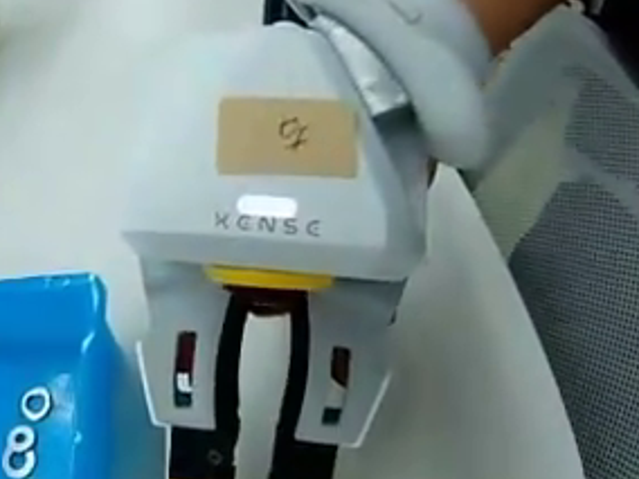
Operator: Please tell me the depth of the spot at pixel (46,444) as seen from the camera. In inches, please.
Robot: around 7.6 inches
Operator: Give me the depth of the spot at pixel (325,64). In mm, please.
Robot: around 90 millimetres
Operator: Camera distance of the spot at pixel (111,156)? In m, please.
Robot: around 0.350 metres
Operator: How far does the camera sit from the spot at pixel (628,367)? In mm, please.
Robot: around 257 millimetres
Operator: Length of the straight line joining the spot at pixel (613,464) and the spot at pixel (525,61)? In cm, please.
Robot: around 29.0 centimetres
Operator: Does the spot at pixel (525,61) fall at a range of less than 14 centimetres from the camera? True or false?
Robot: false
